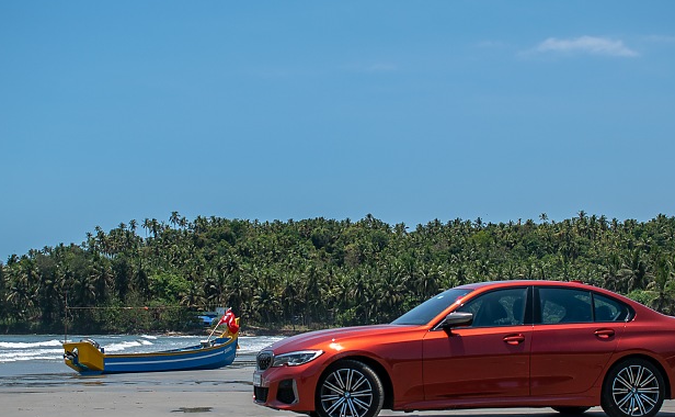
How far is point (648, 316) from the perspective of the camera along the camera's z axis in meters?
10.3

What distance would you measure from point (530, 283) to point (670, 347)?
1641 mm

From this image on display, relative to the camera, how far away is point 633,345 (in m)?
10.1

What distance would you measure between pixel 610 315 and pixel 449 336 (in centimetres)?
191

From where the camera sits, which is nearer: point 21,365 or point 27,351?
point 21,365

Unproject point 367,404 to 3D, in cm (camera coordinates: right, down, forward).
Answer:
(30, 198, 953)

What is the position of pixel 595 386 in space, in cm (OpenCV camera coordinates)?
(274, 189, 995)

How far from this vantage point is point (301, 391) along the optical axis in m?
9.55

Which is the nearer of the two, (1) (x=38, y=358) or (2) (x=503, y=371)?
(2) (x=503, y=371)

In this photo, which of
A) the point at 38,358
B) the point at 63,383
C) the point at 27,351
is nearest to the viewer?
the point at 63,383

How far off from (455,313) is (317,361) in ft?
4.99

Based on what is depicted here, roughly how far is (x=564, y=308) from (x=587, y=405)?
1054 millimetres

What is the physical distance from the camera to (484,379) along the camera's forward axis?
383 inches

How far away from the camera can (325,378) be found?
9.59 meters

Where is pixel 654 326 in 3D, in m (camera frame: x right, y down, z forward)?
(3.46, 1.29, 10.24)

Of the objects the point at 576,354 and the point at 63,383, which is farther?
the point at 63,383

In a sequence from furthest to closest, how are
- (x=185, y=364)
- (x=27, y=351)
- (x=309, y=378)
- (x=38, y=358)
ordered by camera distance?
1. (x=27, y=351)
2. (x=38, y=358)
3. (x=185, y=364)
4. (x=309, y=378)

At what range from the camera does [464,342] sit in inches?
383

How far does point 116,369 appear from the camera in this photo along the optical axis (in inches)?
996

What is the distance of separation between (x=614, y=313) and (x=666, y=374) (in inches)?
33.4

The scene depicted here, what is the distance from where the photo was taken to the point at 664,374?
1013cm

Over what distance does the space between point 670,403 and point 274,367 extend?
573 cm

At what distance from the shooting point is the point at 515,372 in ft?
32.1
